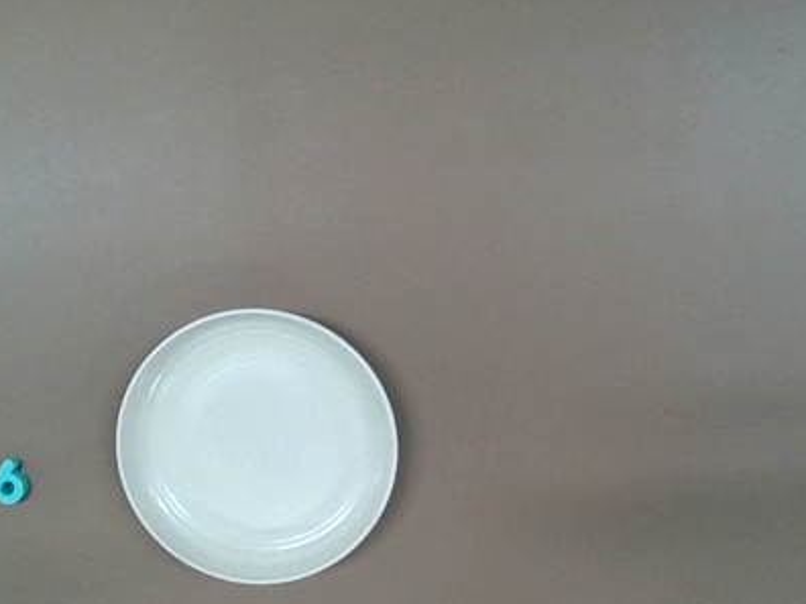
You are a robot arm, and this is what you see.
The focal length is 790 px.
Give your best guess for how wide the beige plate is. Measure in centimeters. Just the number. 20.0
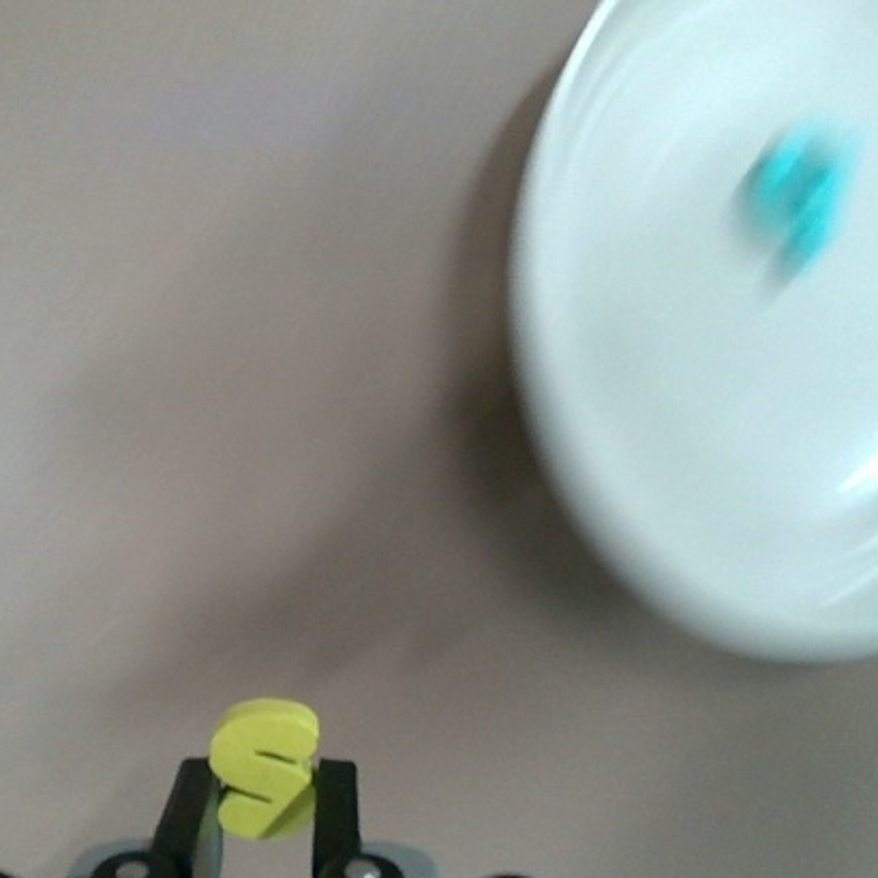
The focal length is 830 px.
Give your best guess for how wide the teal letter is. Measure in centimeters. Just the number. 3.6
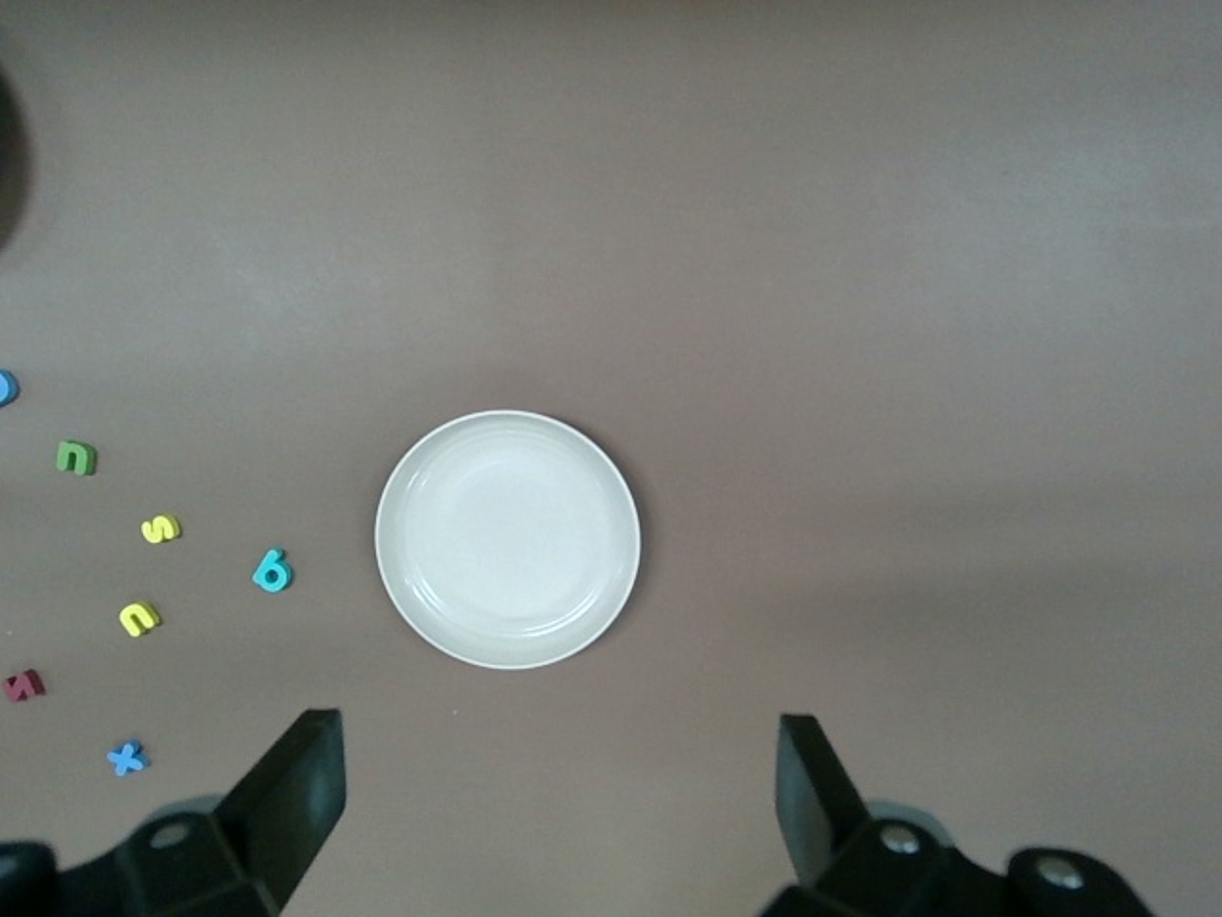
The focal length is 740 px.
Give your best guess for how wide the empty beige plate is. Measure in centimeters. Just the number. 19.9
